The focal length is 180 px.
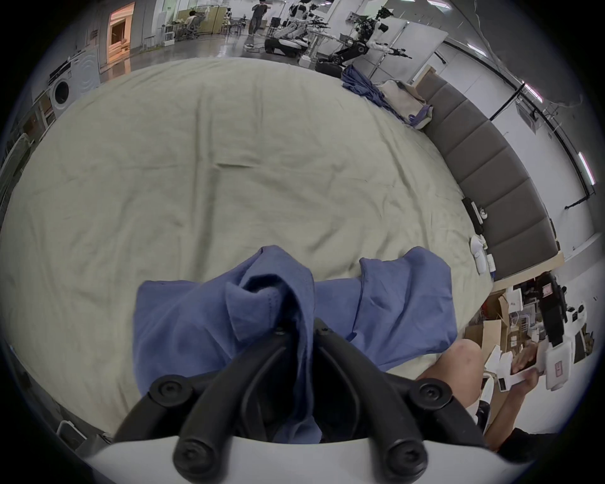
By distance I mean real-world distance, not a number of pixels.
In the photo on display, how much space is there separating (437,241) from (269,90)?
0.579 m

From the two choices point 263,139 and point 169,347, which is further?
point 263,139

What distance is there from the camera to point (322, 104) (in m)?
0.414

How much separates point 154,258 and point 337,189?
0.891 ft

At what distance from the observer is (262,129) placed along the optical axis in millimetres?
283

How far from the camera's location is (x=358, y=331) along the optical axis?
0.159 m

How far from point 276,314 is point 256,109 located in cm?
40.1

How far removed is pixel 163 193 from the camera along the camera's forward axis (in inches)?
7.07

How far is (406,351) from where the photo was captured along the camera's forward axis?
159mm

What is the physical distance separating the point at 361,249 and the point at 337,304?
104 millimetres

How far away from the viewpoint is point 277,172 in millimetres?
251

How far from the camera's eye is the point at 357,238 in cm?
25.2

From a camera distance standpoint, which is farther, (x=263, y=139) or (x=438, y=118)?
(x=438, y=118)

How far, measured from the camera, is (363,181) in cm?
31.3

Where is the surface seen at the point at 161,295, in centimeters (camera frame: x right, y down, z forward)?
(-12.9, 4.9, 12.6)

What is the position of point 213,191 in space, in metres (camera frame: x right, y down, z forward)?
(-0.114, -0.066, 0.205)

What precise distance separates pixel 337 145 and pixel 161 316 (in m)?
0.398

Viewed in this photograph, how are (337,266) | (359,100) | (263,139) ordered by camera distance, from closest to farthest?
1. (337,266)
2. (263,139)
3. (359,100)

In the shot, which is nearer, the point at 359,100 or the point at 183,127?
the point at 183,127

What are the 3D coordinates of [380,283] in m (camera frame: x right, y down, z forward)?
(0.090, 0.048, 0.193)

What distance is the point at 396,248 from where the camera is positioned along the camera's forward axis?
274 mm

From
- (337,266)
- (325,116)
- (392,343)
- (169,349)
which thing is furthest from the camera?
(325,116)

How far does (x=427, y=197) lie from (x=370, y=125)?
0.919 ft
